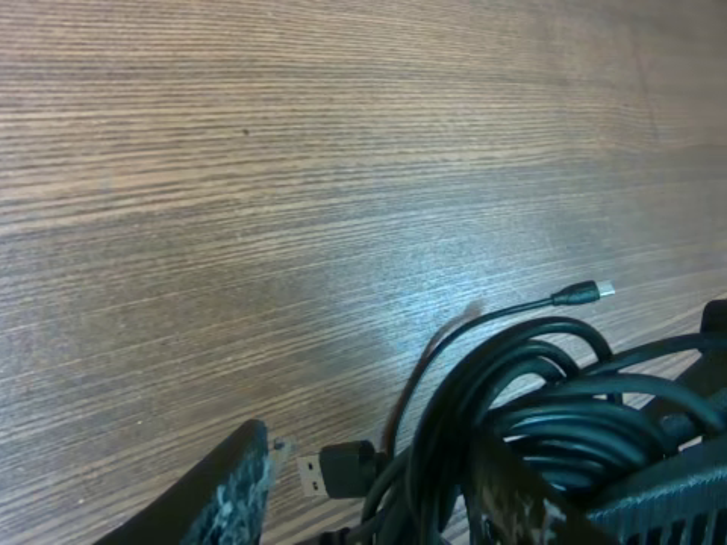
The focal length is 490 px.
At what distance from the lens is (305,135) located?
0.218 meters

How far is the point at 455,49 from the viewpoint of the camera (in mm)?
272

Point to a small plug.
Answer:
[597,291]

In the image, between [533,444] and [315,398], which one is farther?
[315,398]

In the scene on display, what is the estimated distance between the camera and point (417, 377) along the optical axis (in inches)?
8.84

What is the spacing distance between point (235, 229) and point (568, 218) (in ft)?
0.662

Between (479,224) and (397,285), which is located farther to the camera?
(479,224)

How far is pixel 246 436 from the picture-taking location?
84 millimetres

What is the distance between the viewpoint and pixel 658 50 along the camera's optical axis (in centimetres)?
38.2

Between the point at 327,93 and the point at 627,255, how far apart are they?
0.222 metres

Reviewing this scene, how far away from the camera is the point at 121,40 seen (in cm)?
18.8

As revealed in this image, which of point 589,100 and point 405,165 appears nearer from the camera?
point 405,165

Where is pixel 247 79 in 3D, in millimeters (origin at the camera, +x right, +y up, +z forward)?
(-49, 82, 209)

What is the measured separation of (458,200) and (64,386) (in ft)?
0.622

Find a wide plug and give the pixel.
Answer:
[336,470]

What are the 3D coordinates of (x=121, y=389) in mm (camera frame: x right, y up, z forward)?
(-82, -40, 168)

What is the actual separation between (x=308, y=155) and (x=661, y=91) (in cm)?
31.3

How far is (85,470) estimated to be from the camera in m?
0.159

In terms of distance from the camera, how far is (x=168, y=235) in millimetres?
184
